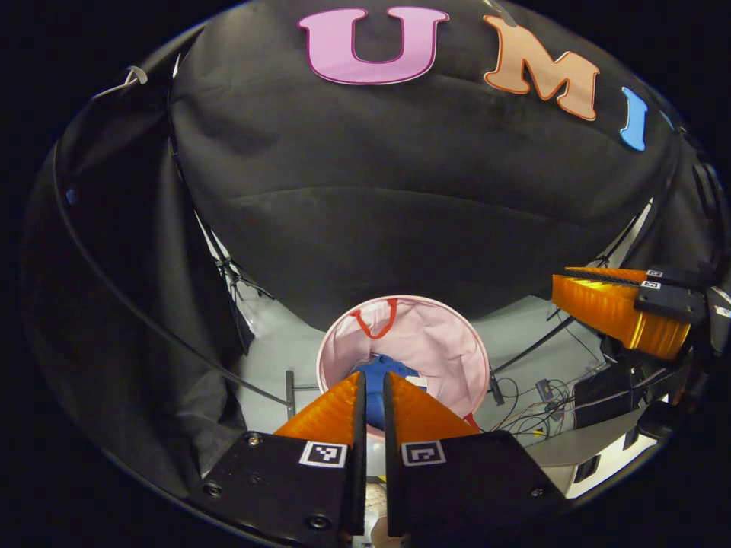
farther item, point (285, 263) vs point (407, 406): Point (285, 263).
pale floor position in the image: (268, 365)
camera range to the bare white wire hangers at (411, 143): Not visible.
